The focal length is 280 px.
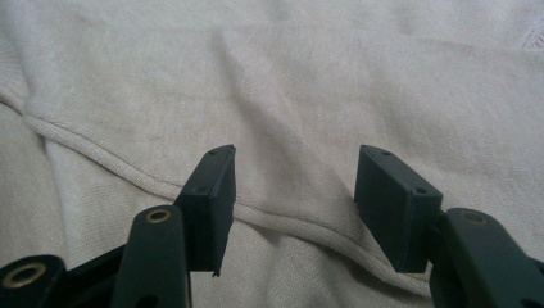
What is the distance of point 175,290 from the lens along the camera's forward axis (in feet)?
0.155

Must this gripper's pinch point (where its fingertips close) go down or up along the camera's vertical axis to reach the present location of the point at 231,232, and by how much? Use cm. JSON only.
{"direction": "down", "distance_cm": 2.9}

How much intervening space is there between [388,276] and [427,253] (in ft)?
0.072

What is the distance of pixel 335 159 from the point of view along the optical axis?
0.123 metres

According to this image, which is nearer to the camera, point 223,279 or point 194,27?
point 223,279

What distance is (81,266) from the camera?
6.1 cm

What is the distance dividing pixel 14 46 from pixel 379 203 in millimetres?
237

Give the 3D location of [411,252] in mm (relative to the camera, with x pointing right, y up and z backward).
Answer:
(36, -26, -72)

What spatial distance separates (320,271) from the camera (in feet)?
0.325

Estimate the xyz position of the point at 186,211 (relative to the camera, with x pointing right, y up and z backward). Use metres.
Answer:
(-0.022, -0.015, -0.071)

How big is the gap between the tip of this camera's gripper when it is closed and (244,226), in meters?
0.036

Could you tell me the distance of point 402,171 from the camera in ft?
0.263

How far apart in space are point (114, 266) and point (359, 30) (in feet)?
0.597

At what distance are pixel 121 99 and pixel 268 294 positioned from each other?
0.436 ft

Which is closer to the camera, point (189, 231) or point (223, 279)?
point (189, 231)

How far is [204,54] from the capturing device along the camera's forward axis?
0.581ft

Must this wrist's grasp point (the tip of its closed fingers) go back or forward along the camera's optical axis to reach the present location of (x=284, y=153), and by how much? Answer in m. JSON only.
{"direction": "forward", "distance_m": 0.025}

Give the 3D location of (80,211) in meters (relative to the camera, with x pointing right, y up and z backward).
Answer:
(-0.068, -0.020, -0.099)

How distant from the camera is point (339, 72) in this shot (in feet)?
0.523

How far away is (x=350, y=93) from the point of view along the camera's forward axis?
0.506ft

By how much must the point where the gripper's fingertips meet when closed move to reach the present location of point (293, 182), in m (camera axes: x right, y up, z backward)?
(0.001, -0.007, -0.018)

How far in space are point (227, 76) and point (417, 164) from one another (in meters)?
0.113

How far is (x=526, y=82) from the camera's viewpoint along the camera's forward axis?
16.1cm

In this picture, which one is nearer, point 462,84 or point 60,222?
point 60,222

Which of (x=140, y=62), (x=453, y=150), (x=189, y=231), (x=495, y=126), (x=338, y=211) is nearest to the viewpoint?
(x=189, y=231)

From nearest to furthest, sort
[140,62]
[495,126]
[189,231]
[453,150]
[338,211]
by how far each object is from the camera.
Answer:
[189,231]
[338,211]
[453,150]
[495,126]
[140,62]

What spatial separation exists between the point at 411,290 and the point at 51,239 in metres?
0.145
